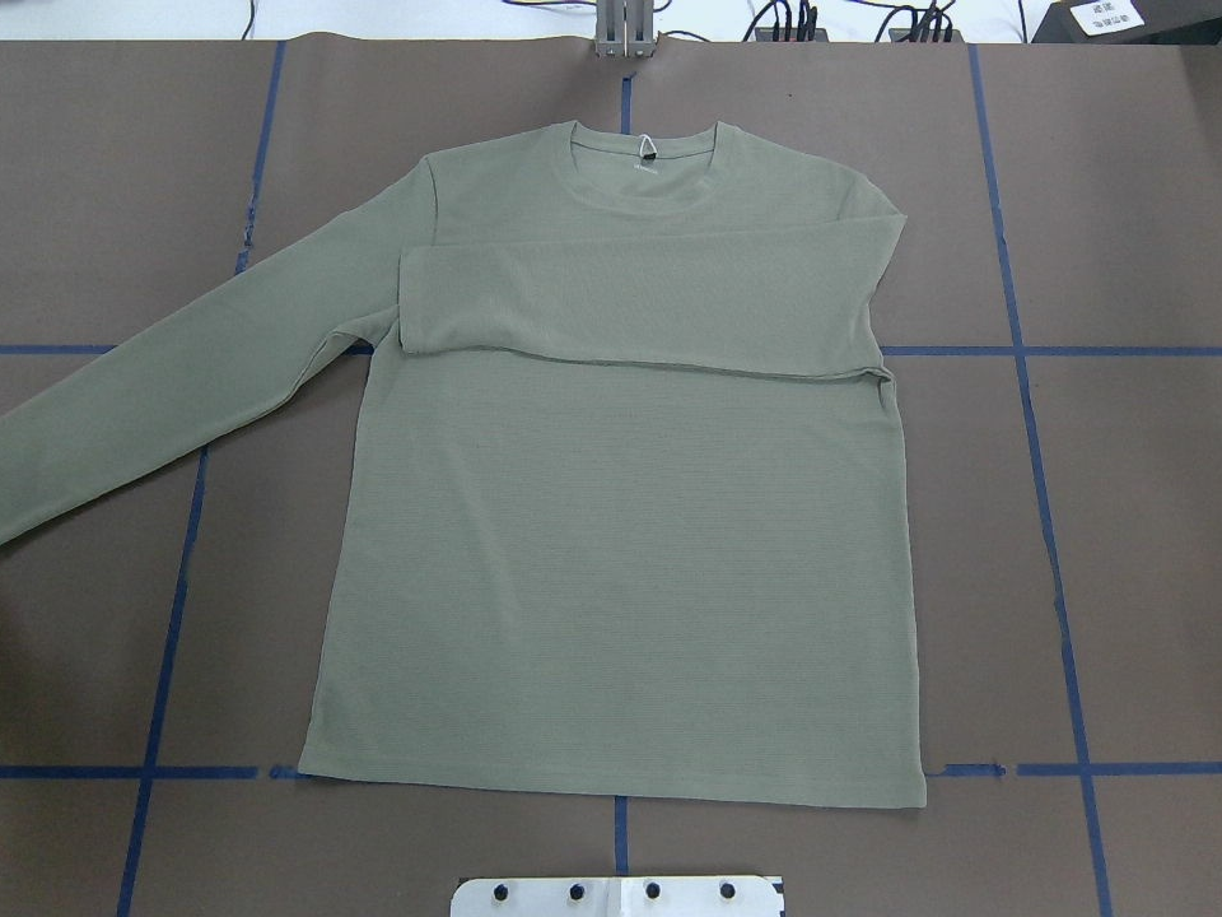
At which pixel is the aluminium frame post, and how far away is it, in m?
(624, 29), 0.989 m
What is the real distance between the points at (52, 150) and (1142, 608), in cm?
121.3
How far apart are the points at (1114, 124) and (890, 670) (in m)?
0.683
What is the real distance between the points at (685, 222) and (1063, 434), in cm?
43.9
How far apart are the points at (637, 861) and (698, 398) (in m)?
0.422
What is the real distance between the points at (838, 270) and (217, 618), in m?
0.687
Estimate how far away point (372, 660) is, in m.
0.789
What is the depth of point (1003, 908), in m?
0.725
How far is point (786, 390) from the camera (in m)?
0.886
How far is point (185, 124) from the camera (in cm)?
99.0
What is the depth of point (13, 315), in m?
0.905
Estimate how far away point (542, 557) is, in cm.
82.2
